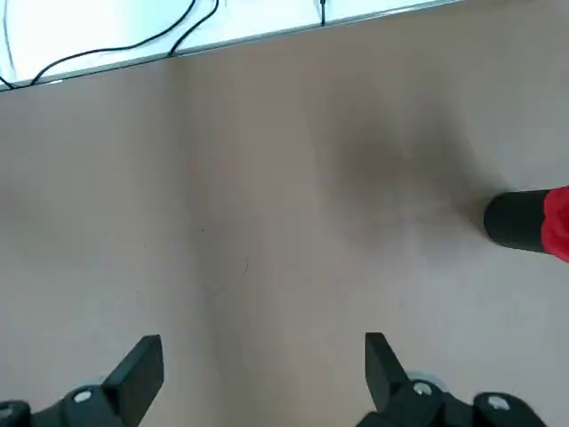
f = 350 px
Prompt: how about the spot at pixel (113, 165), is it farther than 90 centimetres from the camera
Response: nope

Prompt: how about the spot at pixel (164, 173), is it farther than 24 centimetres from the camera
Response: yep

Prompt: how about the spot at pixel (100, 21), is it farther than 100 centimetres from the camera
Response: nope

Prompt: how about the spot at pixel (483, 363), is it farther than 100 centimetres from the camera
Response: nope

Prompt: how about the spot at pixel (52, 253), is it farther than 80 centimetres from the camera
Response: nope

